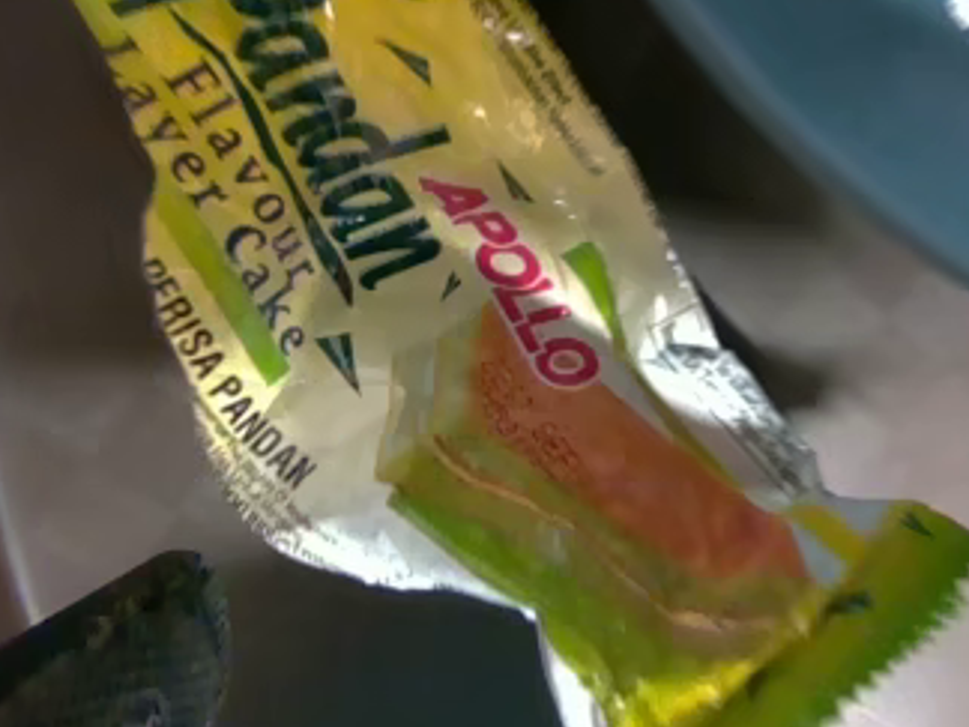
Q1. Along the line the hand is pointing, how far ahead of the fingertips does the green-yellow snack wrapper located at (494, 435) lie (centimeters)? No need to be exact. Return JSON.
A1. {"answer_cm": 2}

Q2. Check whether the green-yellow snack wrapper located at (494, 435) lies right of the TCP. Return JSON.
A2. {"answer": false}

